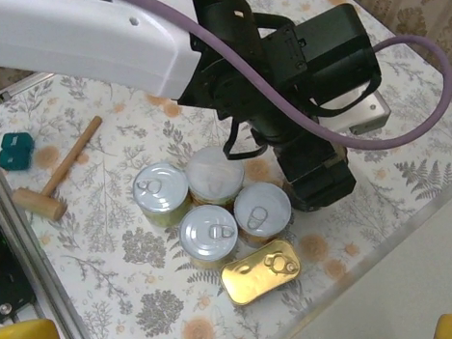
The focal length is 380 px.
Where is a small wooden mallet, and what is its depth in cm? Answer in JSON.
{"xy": [39, 204], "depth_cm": 53.3}
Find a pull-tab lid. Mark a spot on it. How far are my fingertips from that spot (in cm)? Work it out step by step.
Where the fingertips would meet: at (247, 333), depth: about 9.3 cm
Pull-tab lid: at (208, 229), depth: about 48.1 cm
Forward = object depth - fingertip depth = 48.1 - 9.3 = 38.8 cm
Right of the fingertips: about -4.5 cm
Down from the fingertips: about 1.4 cm
Total distance = sqrt(forward^2 + right^2 + down^2) = sqrt(38.8^2 + (-4.5)^2 + 1.4^2) = 39.1 cm
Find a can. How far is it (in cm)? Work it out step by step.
Pixel: (262, 207)
Edges: (255, 184), (270, 240)
Size in pixels = sqrt((270 - 255)^2 + (240 - 184)^2) = 58 px
Physical size: about 7.7 cm
Depth = focal length * physical size / size in pixels = 380 * 7.7 / 58 = 50.4 cm
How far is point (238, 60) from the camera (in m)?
0.253
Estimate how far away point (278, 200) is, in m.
0.498
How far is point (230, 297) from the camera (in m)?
0.459
